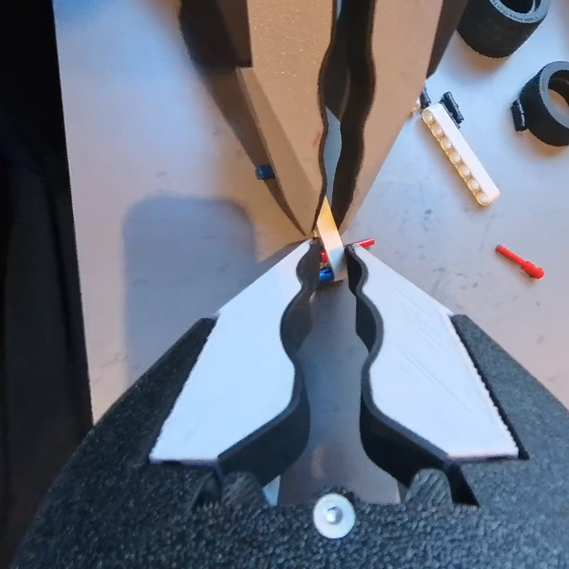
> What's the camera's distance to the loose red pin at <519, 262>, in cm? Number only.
16.1
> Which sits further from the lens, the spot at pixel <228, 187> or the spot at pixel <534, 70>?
spot at pixel <534, 70>
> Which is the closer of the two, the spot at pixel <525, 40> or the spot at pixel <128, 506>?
spot at pixel <128, 506>
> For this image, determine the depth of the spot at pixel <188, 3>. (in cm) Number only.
16.7
